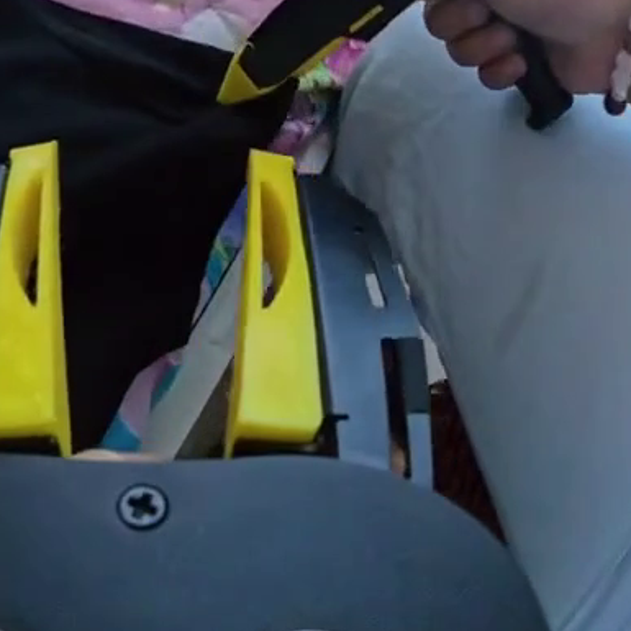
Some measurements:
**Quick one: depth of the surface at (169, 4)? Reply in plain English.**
From the viewpoint of this photo, the surface at (169, 4) is 27.1 cm away.

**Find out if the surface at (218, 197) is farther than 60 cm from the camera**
No.

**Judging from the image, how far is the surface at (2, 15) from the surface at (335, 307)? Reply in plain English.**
The vector from the surface at (2, 15) to the surface at (335, 307) has a length of 30.2 cm.

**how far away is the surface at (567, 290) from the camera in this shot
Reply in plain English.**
The surface at (567, 290) is at a depth of 23.1 cm.

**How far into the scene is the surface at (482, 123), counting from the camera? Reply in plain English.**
In this image, the depth of the surface at (482, 123) is roughly 27.1 cm.

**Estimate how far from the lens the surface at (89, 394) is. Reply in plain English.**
The camera depth at the surface at (89, 394) is 20.3 cm.

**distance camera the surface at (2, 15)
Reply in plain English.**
Seen from the camera, the surface at (2, 15) lies at a depth of 20.7 cm.

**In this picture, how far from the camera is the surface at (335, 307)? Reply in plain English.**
The surface at (335, 307) sits 8.9 cm from the camera.

